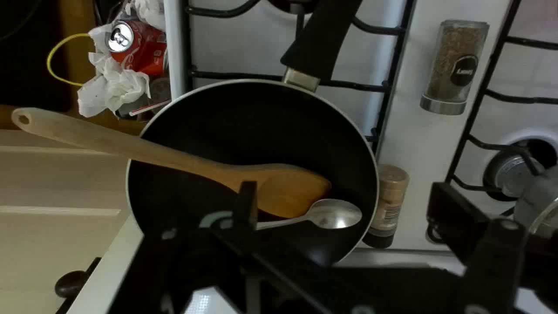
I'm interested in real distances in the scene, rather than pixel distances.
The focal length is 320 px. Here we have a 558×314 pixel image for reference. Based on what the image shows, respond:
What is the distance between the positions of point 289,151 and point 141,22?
1.213 feet

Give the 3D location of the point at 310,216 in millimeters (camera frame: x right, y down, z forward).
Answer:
(35, 71, 388)

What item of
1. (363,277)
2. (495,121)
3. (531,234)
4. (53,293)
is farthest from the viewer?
(53,293)

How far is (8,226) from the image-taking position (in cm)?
82.8

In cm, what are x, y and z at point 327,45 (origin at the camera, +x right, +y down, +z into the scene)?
(3.7, -9.1, 25.9)

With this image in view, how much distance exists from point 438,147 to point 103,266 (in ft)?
1.87

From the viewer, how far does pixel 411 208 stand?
45.4 centimetres

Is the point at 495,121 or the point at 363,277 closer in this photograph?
the point at 363,277

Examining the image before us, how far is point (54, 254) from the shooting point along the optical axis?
0.75 metres

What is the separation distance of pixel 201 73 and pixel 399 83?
225mm

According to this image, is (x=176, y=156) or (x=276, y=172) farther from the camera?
(x=276, y=172)

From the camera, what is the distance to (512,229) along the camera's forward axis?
0.11 m

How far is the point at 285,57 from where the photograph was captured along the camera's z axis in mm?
276

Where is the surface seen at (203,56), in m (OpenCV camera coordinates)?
(-0.088, -0.114, 0.358)

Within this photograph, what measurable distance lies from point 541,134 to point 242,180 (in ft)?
1.31

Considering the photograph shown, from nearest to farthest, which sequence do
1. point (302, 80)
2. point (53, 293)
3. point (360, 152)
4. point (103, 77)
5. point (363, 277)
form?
point (363, 277), point (302, 80), point (360, 152), point (103, 77), point (53, 293)

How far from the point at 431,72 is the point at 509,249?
288 mm

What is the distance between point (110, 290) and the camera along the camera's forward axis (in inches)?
20.53

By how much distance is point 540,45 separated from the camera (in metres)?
0.34

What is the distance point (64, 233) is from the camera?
0.81 meters

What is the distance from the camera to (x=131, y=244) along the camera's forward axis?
60.4 cm

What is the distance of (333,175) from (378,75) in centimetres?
13.0

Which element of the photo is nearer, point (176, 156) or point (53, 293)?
point (176, 156)
